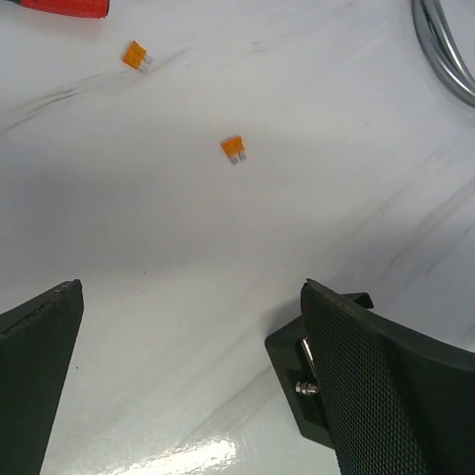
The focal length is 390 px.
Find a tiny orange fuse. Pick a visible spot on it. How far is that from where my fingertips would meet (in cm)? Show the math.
Where the fingertips would meet: pixel (174, 285), depth ≈ 15.0 cm
Tiny orange fuse: pixel (137, 58), depth ≈ 28.0 cm
Ahead = object depth - fingertip depth = 28.0 - 15.0 = 13.0 cm
Right of the fingertips ≈ -3.3 cm
Down from the fingertips ≈ -14.9 cm
Straight-line distance = sqrt(ahead^2 + right^2 + down^2) = sqrt(13.0^2 + (-3.3)^2 + (-14.9)^2) = 20.0 cm
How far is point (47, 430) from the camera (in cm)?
11.7
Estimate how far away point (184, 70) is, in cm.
29.9
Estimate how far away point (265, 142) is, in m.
0.324
